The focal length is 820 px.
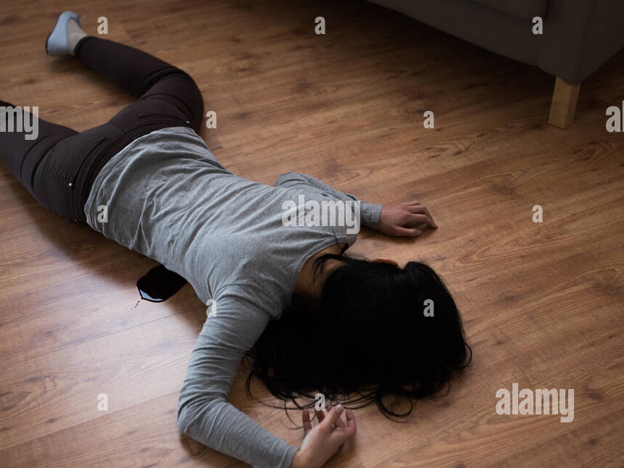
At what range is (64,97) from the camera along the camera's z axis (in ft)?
7.10

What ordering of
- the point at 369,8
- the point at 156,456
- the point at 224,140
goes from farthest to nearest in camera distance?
the point at 369,8 > the point at 224,140 > the point at 156,456

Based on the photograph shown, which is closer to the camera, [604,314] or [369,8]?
[604,314]

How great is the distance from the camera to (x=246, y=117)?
211 cm

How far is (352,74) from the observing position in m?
2.26

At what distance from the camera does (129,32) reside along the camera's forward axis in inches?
94.8

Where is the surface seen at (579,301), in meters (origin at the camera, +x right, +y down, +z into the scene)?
(0.54, 0.14, 1.65)

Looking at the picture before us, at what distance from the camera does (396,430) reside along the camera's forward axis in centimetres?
143

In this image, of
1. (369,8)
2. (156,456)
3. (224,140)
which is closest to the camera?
(156,456)

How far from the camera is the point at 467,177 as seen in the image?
195 centimetres

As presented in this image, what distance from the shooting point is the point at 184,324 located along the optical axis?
1612 millimetres

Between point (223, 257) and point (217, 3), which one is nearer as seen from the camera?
point (223, 257)

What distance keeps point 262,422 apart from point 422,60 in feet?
4.15

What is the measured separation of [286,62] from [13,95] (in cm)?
73

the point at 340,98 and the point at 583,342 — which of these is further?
the point at 340,98

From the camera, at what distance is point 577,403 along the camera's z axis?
58.0 inches

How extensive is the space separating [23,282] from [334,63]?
1.06m

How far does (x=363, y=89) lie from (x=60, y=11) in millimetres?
989

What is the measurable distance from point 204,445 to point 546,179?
3.40 ft

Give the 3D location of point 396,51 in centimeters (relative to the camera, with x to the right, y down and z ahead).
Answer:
(24, -52, 235)

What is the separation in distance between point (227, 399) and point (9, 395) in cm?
40

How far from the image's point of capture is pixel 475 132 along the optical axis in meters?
2.08

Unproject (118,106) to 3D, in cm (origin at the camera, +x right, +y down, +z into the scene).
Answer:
(-50, -33, 214)
